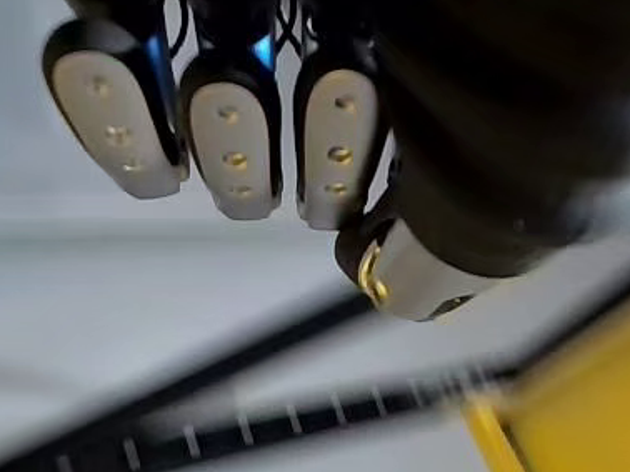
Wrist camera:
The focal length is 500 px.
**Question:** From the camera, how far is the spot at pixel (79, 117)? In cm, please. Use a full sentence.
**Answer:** The depth of the spot at pixel (79, 117) is 9.8 centimetres.

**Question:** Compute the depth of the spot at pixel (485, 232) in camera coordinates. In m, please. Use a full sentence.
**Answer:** The spot at pixel (485, 232) is at a depth of 0.079 metres.

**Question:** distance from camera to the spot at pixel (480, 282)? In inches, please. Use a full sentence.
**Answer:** The camera sees the spot at pixel (480, 282) at a depth of 3.5 inches.

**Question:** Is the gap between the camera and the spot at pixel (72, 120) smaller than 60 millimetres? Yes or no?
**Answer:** No

